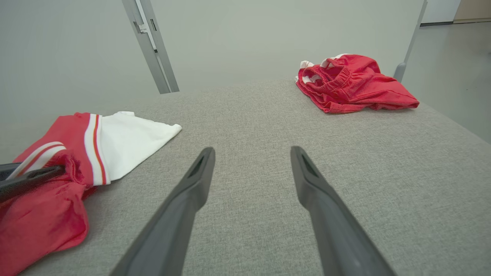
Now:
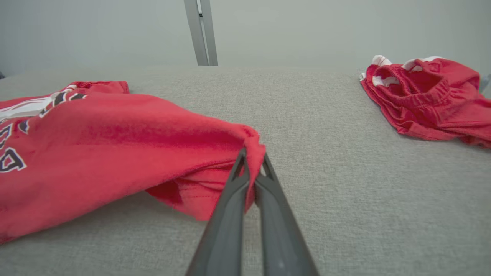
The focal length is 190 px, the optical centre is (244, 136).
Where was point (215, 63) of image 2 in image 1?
[177, 90]
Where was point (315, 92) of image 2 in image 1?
[262, 96]
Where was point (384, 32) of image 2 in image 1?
[313, 43]
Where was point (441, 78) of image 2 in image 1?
[342, 68]
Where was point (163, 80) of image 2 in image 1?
[132, 109]
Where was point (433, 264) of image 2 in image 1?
[355, 188]
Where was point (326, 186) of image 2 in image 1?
[276, 157]
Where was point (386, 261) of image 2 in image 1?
hidden
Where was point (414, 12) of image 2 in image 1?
[332, 23]
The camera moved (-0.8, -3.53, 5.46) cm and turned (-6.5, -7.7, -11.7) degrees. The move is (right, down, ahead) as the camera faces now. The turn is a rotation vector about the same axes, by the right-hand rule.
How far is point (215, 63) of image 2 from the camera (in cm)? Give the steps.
Match in image 1: (177, 90)
Lens distortion: small
With the camera's turn undone = (177, 90) rotated by (6.5, 7.7, 11.7) degrees = (215, 58)
Disparity in y = 58 − 63 = -5 px, too small to triangulate
Depth by eye ≈ 69.2 cm
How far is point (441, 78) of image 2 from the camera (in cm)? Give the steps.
Match in image 1: (342, 68)
Lens distortion: too large to triangulate
Depth by eye ≈ 19.8 cm
